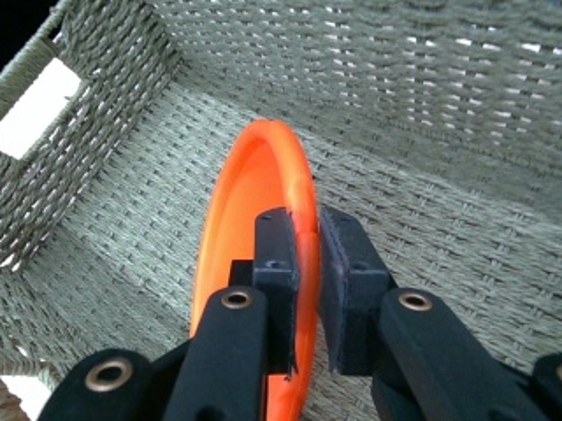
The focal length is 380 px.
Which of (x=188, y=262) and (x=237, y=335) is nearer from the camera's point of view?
(x=237, y=335)

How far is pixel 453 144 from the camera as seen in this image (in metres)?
0.256

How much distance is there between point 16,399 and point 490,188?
27.4cm

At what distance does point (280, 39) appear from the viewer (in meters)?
0.260

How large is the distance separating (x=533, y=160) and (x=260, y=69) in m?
0.201

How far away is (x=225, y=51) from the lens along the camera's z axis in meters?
0.313

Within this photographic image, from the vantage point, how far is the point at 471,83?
20.7 centimetres

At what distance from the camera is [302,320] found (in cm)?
9.4

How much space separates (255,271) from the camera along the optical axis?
78mm

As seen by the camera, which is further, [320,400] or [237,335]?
[320,400]

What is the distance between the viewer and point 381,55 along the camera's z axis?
8.77 inches

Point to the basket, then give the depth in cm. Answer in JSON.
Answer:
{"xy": [453, 218], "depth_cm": 23.8}

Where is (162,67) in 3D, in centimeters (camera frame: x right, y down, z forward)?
(-11.0, -13.3, 34.9)

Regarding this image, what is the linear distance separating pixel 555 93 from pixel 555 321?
0.380 feet

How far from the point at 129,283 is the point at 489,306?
0.244m

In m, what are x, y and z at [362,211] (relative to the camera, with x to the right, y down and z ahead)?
(0.054, 0.001, 0.257)

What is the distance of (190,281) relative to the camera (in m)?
0.275

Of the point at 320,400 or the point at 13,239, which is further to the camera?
the point at 13,239

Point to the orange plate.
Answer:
(244, 211)
